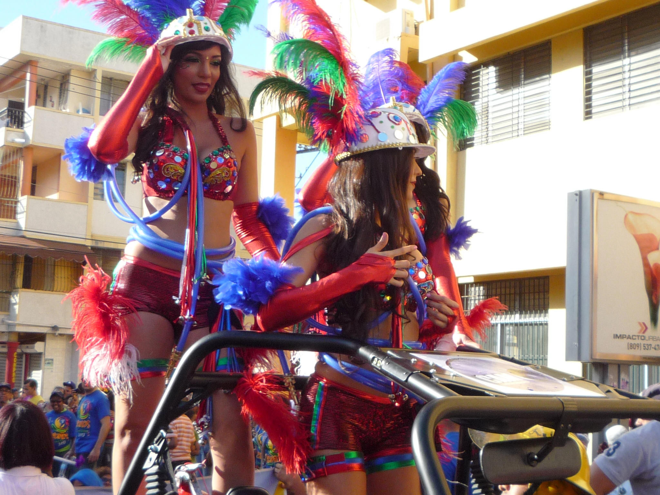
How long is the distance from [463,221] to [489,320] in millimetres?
391

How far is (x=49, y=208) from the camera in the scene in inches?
837

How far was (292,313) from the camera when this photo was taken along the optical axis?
2.14m

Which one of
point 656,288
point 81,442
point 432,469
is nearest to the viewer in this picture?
point 432,469

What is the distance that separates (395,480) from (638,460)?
174cm

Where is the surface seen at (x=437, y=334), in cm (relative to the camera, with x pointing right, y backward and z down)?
(36, -263, 29)

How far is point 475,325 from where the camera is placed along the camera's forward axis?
2857 mm

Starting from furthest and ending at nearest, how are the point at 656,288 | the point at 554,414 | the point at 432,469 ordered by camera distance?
the point at 656,288
the point at 554,414
the point at 432,469

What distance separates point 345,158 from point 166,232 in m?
0.68

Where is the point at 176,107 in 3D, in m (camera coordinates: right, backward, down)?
(-0.57, -2.91, -0.52)

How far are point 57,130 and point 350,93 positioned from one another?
20624 mm

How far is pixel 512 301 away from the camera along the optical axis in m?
9.48

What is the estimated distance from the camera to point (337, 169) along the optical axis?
8.97 feet

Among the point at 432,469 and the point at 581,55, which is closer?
the point at 432,469

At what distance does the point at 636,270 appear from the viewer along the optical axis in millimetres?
6184

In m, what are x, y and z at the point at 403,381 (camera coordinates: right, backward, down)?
(0.15, -1.58, 0.27)

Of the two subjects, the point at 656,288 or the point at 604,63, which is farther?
the point at 604,63

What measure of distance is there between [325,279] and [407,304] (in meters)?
0.50

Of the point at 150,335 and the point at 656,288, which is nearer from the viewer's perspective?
the point at 150,335

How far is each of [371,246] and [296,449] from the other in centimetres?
62

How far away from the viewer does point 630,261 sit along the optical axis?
20.1ft

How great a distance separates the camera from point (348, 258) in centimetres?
230

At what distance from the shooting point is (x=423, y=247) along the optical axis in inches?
110
